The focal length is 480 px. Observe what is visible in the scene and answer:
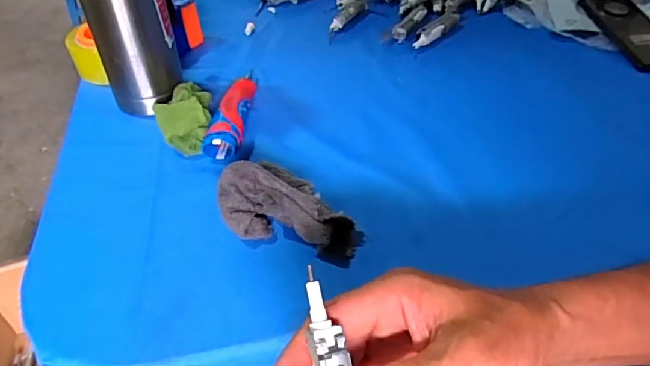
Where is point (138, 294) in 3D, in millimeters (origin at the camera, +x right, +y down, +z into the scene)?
(-145, 87, 375)

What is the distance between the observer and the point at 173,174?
472 millimetres

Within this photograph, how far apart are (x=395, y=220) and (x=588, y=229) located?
0.166 meters

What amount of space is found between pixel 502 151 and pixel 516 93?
0.120m

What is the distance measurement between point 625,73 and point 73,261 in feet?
2.102

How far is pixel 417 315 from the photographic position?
25.1 cm

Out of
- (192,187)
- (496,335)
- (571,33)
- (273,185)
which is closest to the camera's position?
(496,335)

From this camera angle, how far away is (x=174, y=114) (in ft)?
1.598

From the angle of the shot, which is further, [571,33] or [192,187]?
[571,33]

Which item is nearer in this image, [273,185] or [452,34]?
[273,185]

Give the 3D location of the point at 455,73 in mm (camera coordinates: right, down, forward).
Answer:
(166, -139, 613)

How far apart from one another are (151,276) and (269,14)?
1.530 feet

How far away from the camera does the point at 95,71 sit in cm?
57.8

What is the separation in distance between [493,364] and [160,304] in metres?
0.248

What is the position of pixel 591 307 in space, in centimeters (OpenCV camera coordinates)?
(14.6, 6.8, 26.5)

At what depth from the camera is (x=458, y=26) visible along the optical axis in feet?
2.222

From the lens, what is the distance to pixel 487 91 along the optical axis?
0.587 m

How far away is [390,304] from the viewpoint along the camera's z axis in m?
0.251

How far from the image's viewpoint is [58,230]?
0.432 meters

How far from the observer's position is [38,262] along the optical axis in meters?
0.405

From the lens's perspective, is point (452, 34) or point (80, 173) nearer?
point (80, 173)

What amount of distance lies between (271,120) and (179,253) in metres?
0.194

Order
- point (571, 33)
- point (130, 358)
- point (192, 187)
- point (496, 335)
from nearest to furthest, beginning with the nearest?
point (496, 335)
point (130, 358)
point (192, 187)
point (571, 33)
